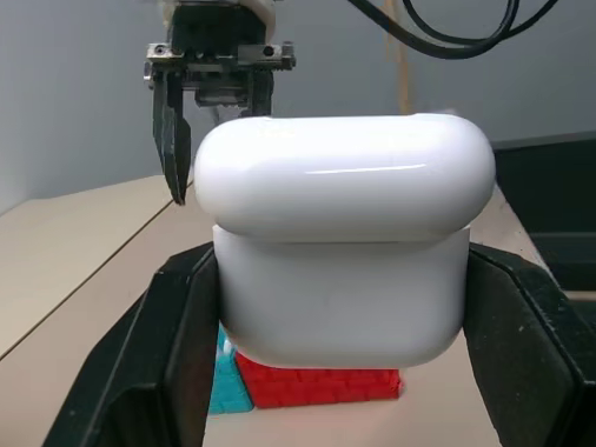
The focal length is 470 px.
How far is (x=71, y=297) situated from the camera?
1.321ft

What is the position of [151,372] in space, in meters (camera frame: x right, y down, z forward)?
(-0.019, 0.020, 0.061)

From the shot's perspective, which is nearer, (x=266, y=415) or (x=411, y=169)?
(x=411, y=169)

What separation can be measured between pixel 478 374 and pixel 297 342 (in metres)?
0.034

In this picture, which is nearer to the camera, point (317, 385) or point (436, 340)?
point (436, 340)

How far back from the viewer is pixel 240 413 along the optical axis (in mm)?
221

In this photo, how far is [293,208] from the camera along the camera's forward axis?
0.073 metres

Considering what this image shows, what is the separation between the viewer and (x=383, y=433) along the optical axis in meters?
0.187

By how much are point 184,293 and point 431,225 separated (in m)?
0.041

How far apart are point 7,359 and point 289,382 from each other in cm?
24.0

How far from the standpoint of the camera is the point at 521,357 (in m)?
0.069

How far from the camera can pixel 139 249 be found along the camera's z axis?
0.465 metres

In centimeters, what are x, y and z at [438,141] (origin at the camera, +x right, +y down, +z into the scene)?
(2.2, -1.3, 7.1)

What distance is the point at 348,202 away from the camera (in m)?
0.072

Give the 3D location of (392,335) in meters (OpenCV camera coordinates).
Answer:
(0.018, 0.021, 0.088)

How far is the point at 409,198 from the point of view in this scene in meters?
0.071

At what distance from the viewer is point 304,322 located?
0.088 metres

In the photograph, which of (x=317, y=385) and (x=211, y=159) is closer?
(x=211, y=159)

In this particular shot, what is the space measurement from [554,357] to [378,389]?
0.152m

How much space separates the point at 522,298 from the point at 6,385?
334 millimetres

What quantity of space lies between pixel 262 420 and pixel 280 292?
0.489 ft
